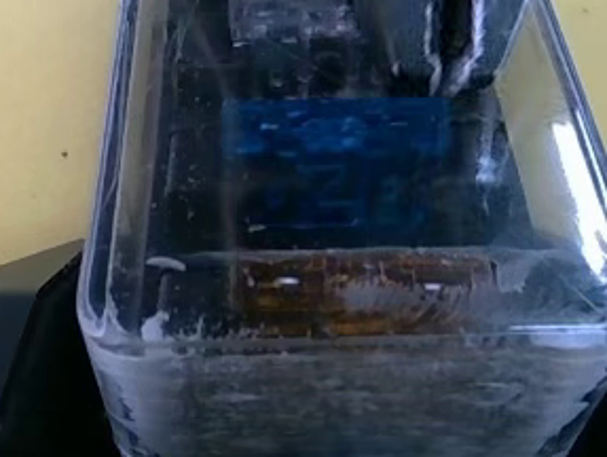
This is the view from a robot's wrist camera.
Q: How distant is the spot at (517, 379) from the spot at (451, 343)? In m, please.
A: 0.008 meters
Q: So how far away from us is the spot at (517, 379) in this picture?
[1] 0.064 meters
[2] 0.036 meters
[3] 0.117 meters
A: 1
Q: Depth of the spot at (305, 271) from the viewer?
[1] 0.062 meters
[2] 0.031 meters
[3] 0.015 meters
[4] 0.124 meters
A: 1
